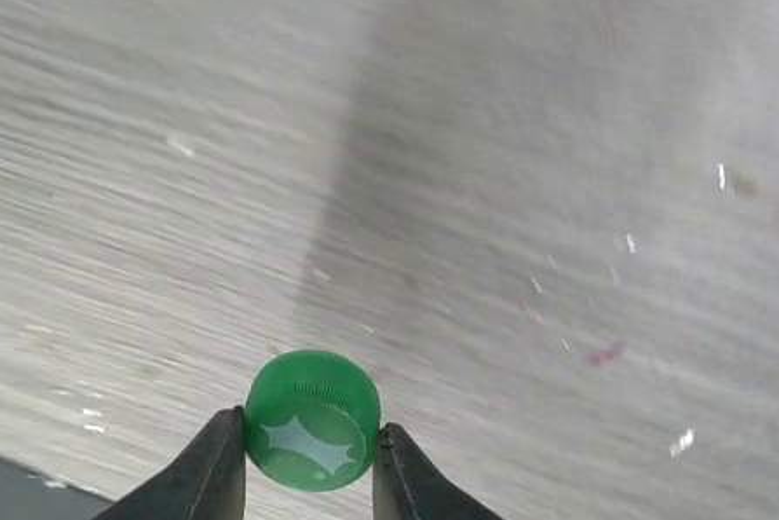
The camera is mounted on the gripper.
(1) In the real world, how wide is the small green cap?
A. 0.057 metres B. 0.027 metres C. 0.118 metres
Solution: B
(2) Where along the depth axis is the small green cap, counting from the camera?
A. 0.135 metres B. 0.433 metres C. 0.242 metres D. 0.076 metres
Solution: A
